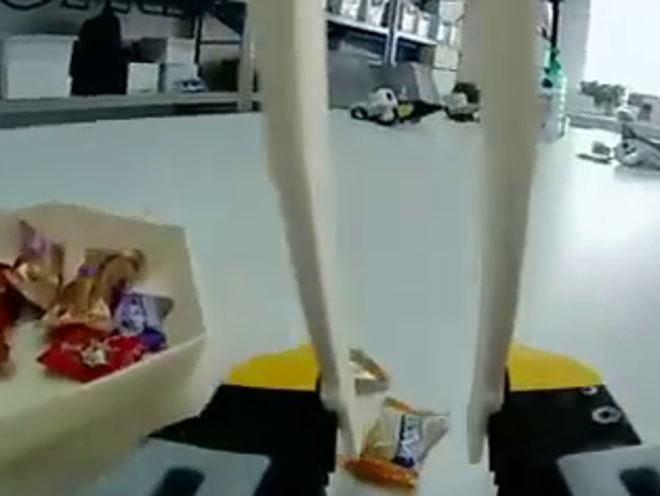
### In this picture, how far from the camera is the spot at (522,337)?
Roughly 224 mm.

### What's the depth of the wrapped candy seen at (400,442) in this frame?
Roughly 145 mm.

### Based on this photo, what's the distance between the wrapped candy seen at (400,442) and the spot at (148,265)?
Roughly 172 mm.

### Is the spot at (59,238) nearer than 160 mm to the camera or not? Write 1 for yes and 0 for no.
0

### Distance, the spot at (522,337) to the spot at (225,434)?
Roughly 192 mm.

